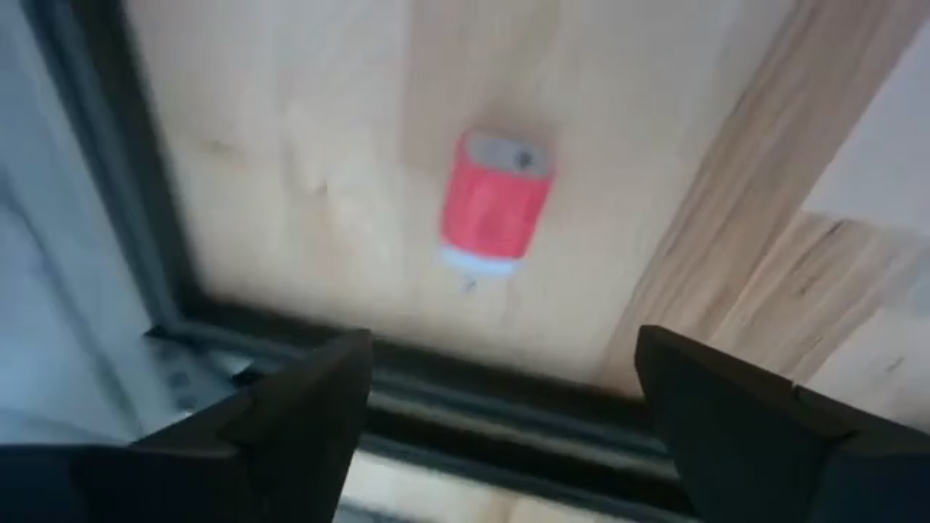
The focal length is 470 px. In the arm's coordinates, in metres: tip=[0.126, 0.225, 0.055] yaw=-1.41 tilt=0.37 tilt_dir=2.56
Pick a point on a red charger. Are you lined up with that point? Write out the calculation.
Red charger: pixel (502, 173)
Spot straight below the gripper: (547, 211)
Error right in the image ≈ -0.012 m
Error up in the image ≈ 0.023 m
Image right, in the arm's axes = (cos(yaw), sin(yaw)) = (cos(-1.41), sin(-1.41)) = (0.160, -0.987)
Image up, in the arm's axes = (-sin(yaw), cos(yaw)) = (0.987, 0.160)
Move = error right × image right + error up × image up = -0.012 × (0.160, -0.987) + 0.023 × (0.987, 0.160) = (0.021, 0.016) m
New position = tip + move = (0.126, 0.225) + (0.021, 0.016) = (0.147, 0.241) m
Length of the move = √(0.021² + 0.016²) = 0.026 m
Lined up (within 0.02 m)? 0.026 ≥ 0.02, so no
